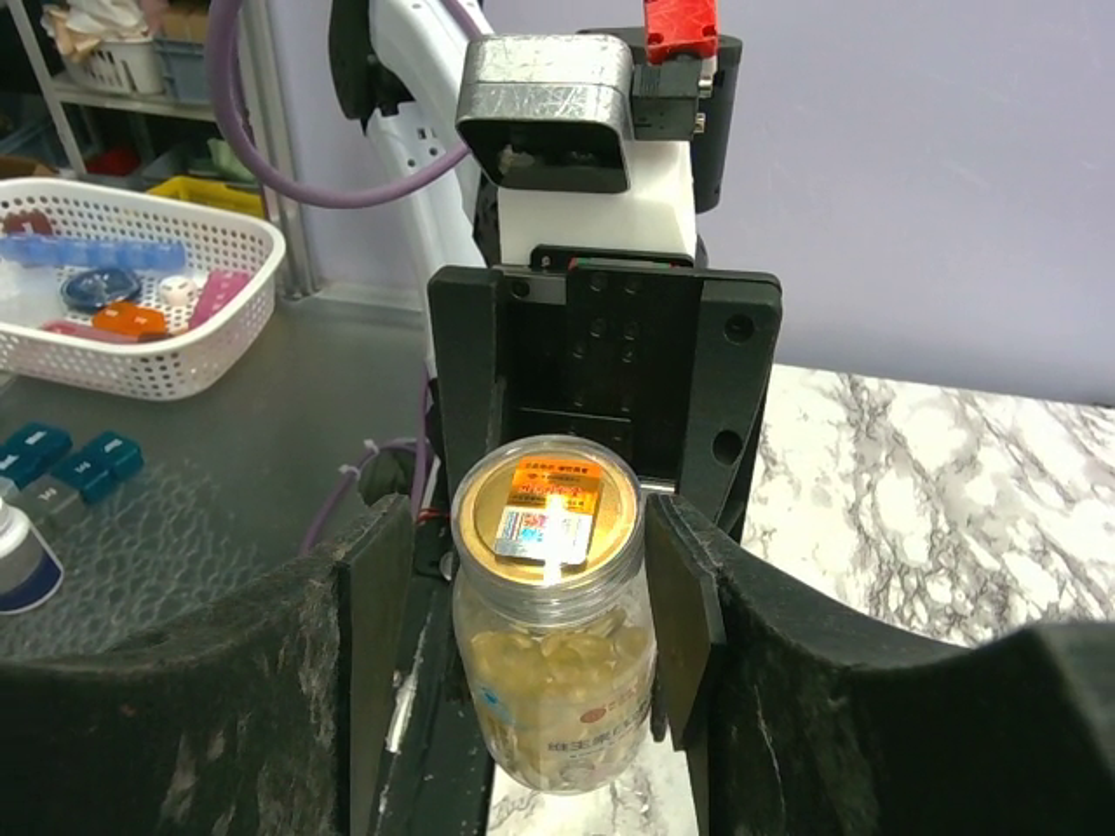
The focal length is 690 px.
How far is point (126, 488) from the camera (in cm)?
57.3
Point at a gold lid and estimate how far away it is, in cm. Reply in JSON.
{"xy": [485, 488], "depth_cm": 14.5}
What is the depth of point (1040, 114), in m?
0.629
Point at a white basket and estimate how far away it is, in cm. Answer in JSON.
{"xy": [122, 68], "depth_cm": 196.4}
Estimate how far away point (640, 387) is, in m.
0.216
